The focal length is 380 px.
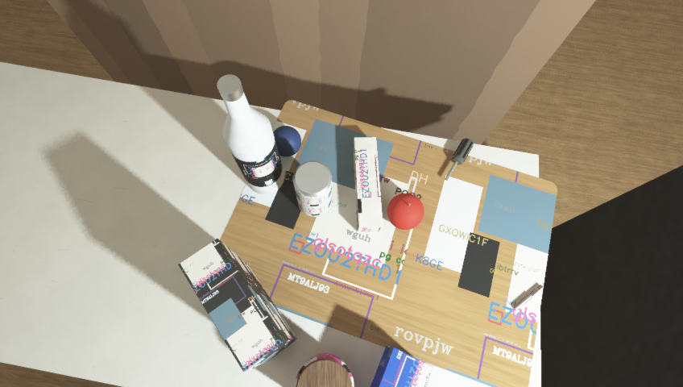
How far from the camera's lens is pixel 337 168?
775 millimetres

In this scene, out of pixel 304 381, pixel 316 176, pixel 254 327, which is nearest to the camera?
pixel 254 327

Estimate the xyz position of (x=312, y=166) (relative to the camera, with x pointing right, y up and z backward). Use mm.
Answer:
(-49, 46, -642)

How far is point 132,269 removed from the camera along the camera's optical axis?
0.69 metres

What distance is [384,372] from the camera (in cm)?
56.7

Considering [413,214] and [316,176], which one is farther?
[413,214]

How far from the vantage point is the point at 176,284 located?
68.5 centimetres

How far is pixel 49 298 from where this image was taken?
2.194 feet

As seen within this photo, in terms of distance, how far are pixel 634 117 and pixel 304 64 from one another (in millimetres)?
1647

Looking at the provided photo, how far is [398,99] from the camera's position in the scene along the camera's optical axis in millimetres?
1097

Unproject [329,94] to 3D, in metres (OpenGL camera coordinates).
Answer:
(-0.038, 0.298, -1.135)

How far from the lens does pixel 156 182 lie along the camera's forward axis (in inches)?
29.64

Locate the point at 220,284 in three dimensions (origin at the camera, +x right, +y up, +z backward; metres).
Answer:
(-0.156, -0.117, -0.485)

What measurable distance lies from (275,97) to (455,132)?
0.59 m

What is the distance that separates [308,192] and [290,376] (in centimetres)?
31.3

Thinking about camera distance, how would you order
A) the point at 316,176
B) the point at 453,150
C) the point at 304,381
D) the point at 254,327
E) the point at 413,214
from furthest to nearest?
the point at 453,150 > the point at 413,214 > the point at 316,176 > the point at 304,381 > the point at 254,327

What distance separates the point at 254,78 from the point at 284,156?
48.6 cm

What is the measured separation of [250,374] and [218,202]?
319 mm

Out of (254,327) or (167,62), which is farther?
(167,62)

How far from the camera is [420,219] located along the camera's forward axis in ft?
2.28

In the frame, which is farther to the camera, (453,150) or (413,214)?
(453,150)

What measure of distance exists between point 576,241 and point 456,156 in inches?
22.47

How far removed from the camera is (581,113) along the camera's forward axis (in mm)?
1760
